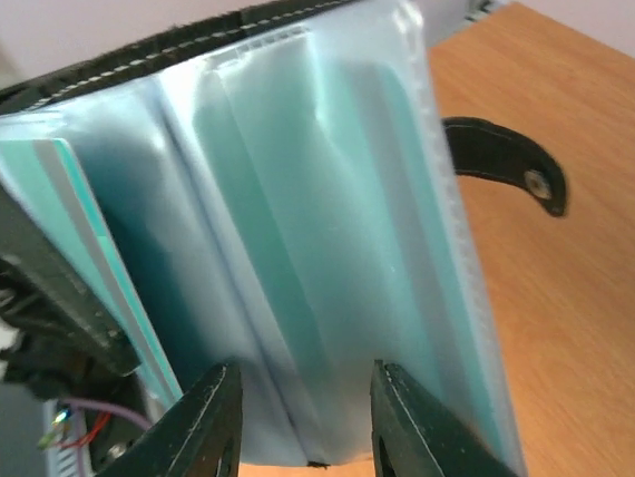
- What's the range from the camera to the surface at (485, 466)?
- 5.5cm
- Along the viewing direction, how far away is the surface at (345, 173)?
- 7.8cm
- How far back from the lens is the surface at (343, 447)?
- 10.4cm
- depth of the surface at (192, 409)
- 6.9cm
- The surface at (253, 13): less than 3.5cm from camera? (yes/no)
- no
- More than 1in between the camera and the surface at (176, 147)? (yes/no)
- yes
